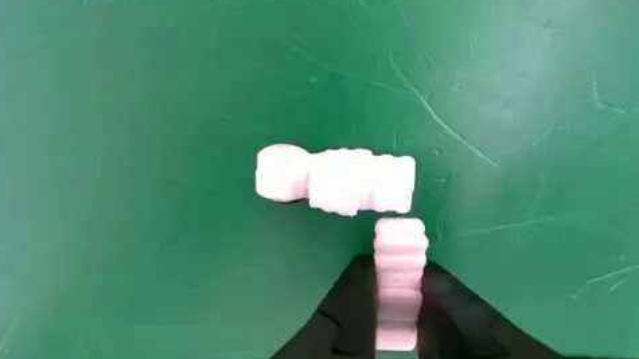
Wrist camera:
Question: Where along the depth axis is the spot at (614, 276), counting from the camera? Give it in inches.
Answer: 4.2

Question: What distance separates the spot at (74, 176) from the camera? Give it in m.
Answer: 0.107

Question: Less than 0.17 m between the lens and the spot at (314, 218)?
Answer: Yes

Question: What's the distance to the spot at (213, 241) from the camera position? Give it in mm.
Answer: 110

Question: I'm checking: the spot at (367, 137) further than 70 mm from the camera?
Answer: Yes

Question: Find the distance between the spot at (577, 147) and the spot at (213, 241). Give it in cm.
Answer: 9.1

